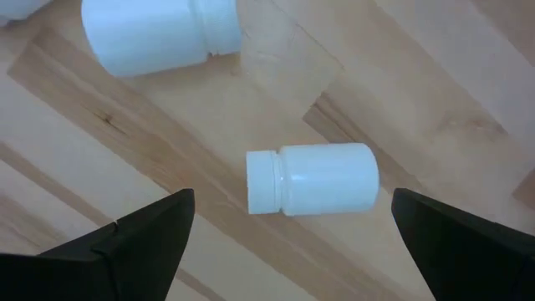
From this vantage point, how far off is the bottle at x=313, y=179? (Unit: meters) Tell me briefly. Maybe 0.141 m.
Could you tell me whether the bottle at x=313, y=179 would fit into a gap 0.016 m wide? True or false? false
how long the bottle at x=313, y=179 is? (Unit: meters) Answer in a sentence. I make the bottle at x=313, y=179 about 0.069 m.
